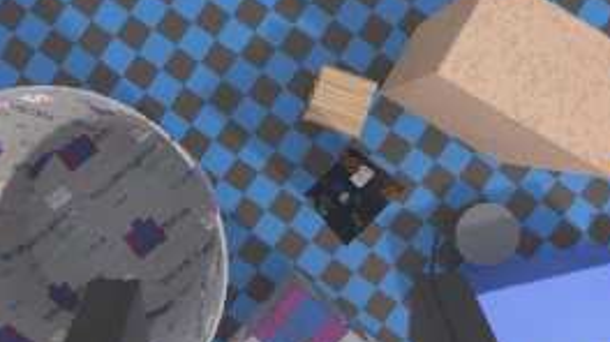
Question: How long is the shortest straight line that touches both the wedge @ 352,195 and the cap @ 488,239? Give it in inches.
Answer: 2 inches

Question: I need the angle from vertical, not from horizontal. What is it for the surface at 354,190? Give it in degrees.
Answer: 15°

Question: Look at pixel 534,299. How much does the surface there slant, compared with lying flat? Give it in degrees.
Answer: 0°

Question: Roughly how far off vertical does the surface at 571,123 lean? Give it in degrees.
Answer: 90°

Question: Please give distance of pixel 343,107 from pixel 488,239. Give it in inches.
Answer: 5 inches

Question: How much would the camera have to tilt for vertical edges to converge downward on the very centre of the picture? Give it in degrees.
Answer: 4°

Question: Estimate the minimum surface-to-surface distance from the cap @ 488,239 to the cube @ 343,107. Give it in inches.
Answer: 3 inches

